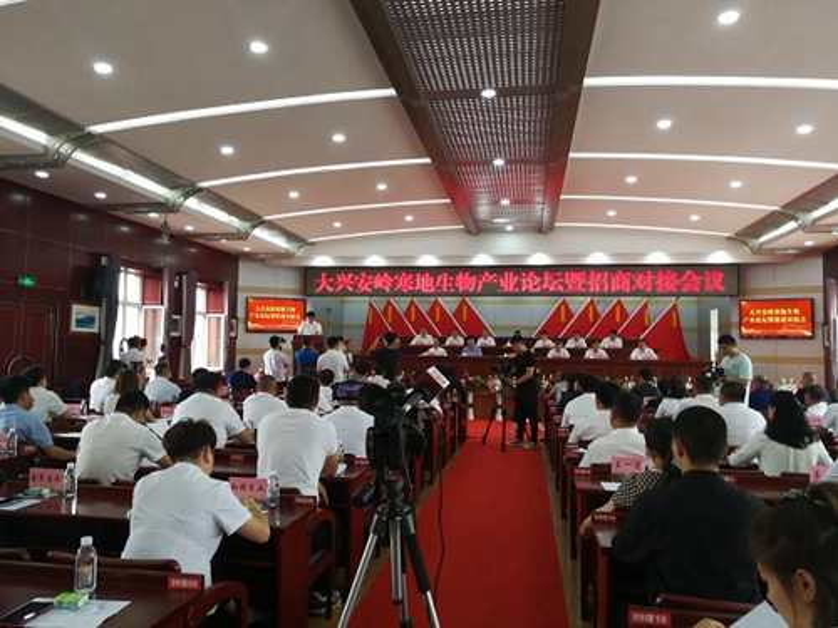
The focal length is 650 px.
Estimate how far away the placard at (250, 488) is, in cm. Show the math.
Opposite edges: (228, 482), (267, 484)
Physical size: about 18.3 cm
Apparent size = sqrt((267 - 228)^2 + (484 - 482)^2) = 39 px
Distance from the camera = focal length * physical size / apparent size = 650 * 18.3 / 39 = 305.0 cm
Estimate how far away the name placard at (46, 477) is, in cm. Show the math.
Opposite edges: (28, 478), (63, 480)
Physical size: about 18.0 cm
Apparent size = sqrt((63 - 28)^2 + (480 - 478)^2) = 35 px
Distance from the camera = focal length * physical size / apparent size = 650 * 18.0 / 35 = 334.3 cm
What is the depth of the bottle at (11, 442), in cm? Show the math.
Opposite edges: (11, 429), (11, 456)
Physical size: about 20.5 cm
Apparent size = 456 - 429 = 27 px
Distance from the camera = focal length * physical size / apparent size = 650 * 20.5 / 27 = 493.5 cm
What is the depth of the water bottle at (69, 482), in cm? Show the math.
Opposite edges: (69, 462), (69, 497)
Physical size: about 17.4 cm
Apparent size = 497 - 462 = 35 px
Distance from the camera = focal length * physical size / apparent size = 650 * 17.4 / 35 = 323.1 cm
